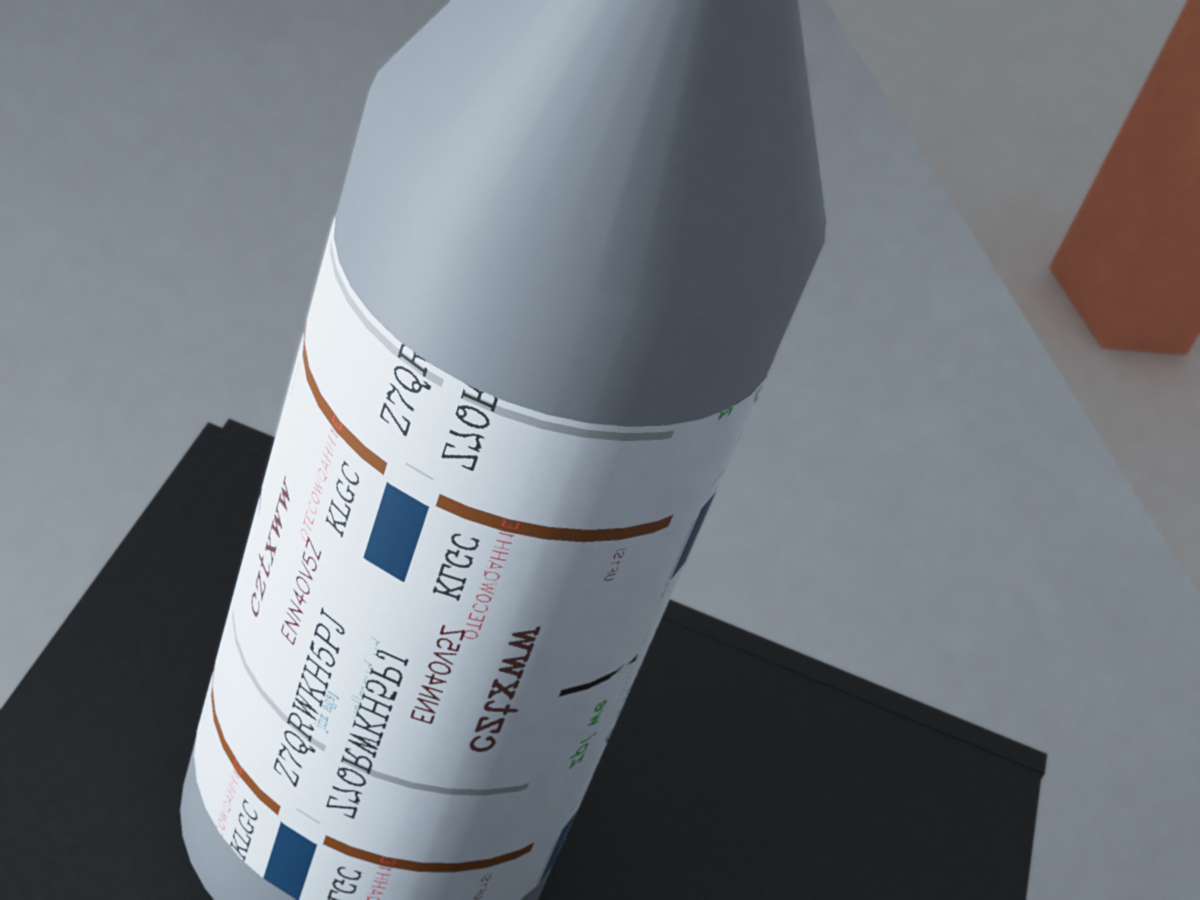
depth of pixel <655, 8>
I need it in meters. Round it. -> 0.28
What's the range from the camera to pixel <529, 235> in meters? Round it. -> 0.29
Determine whether pixel <619, 62> or pixel <930, 307> is closer to the camera. -> pixel <619, 62>
Estimate the distance between the camera and pixel <423, 146>. I need it in meters. Round it. -> 0.29
closest to cam between pixel <453, 800> and pixel <596, 171>? -> pixel <596, 171>
